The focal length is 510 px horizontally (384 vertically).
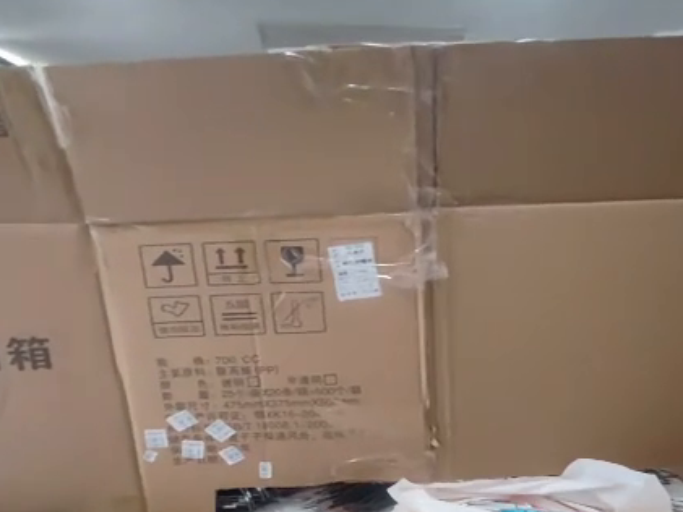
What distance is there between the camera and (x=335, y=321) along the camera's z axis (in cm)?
61.5

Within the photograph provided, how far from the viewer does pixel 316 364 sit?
0.611 meters

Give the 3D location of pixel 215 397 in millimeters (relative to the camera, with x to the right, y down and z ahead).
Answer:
(-159, 229, 614)

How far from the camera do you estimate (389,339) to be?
2.000 feet

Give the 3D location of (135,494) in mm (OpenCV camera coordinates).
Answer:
(-274, 401, 598)

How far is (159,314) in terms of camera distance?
63.0 centimetres

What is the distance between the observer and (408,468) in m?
0.582

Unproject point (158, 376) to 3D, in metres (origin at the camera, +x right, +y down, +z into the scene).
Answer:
(-0.225, 0.191, 0.618)

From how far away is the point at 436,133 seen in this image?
62.5 cm

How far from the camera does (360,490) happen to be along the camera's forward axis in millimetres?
644

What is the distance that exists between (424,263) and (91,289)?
1.291 ft

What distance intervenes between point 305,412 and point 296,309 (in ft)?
0.559

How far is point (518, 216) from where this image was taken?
643 mm

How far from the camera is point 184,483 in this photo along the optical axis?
59.9 cm
